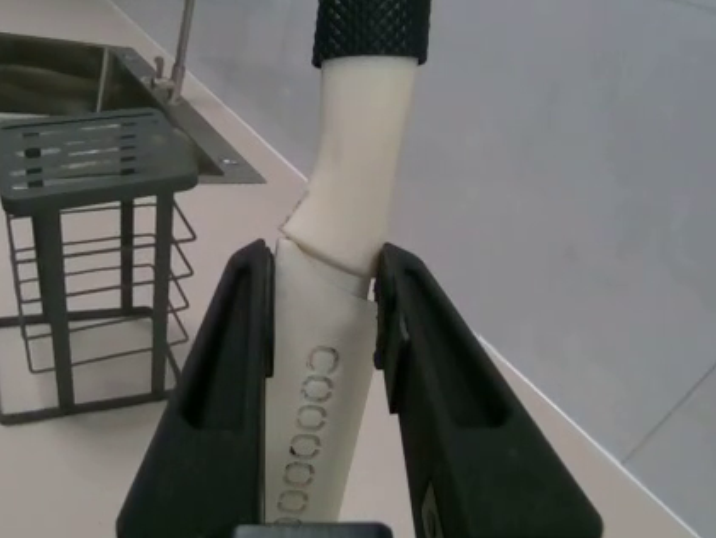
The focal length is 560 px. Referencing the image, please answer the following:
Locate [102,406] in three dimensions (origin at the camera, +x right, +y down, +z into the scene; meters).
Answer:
(-0.201, 0.108, 0.412)

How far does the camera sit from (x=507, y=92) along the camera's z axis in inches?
25.73

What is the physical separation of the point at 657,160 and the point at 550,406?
259 mm

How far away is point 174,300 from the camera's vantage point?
532 mm

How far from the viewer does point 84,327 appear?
47.5cm

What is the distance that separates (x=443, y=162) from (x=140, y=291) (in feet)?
1.38

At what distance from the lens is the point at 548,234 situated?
2.080ft

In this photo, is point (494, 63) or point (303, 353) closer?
point (303, 353)

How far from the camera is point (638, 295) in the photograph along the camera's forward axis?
22.27 inches

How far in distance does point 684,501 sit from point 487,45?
1.677ft

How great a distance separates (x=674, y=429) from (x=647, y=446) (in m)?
0.03

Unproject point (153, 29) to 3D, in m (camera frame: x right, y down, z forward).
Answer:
(-0.468, -0.548, 1.217)

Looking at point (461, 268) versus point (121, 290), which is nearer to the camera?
point (121, 290)

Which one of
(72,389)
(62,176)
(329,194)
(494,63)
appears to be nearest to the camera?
(329,194)

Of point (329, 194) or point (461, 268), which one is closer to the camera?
point (329, 194)

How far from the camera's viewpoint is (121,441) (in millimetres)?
396

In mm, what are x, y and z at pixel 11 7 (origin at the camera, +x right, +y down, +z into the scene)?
(-781, -592, 1155)

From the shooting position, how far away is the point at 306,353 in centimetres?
11.7

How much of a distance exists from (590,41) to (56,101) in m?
0.94

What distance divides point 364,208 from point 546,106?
1.856 ft

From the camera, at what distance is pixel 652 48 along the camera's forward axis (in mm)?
528

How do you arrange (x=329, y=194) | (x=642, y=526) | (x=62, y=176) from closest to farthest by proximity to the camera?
(x=329, y=194), (x=62, y=176), (x=642, y=526)

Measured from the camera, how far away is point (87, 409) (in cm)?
40.6
